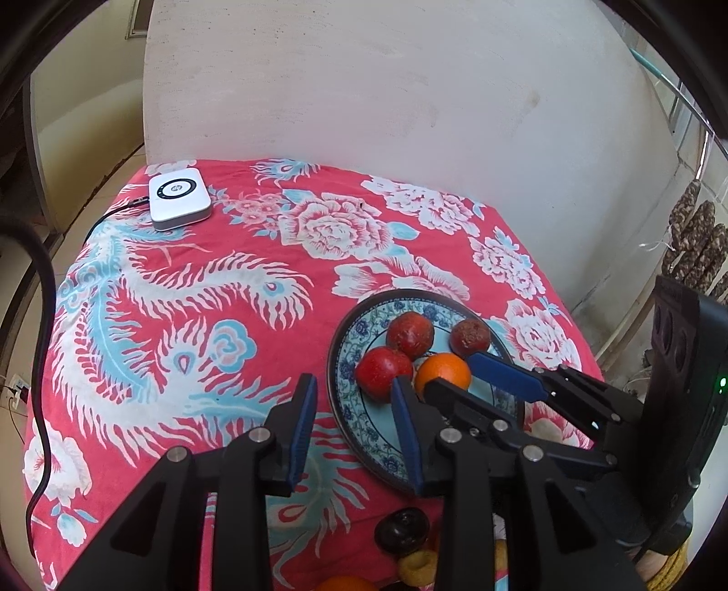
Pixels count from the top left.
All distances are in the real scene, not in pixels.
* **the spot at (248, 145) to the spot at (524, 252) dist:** 42 cm
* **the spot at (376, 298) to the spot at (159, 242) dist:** 19 cm
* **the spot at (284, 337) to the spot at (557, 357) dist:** 27 cm
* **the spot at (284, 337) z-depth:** 17 cm
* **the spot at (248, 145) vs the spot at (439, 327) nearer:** the spot at (439, 327)
